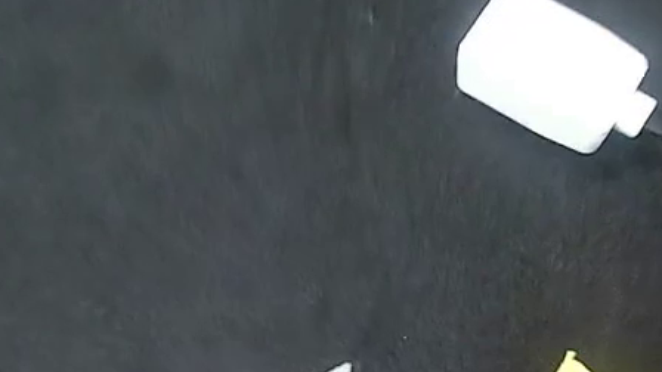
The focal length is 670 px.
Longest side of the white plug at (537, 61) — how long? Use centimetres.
about 5.6cm
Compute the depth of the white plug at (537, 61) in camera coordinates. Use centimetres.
about 18.8cm
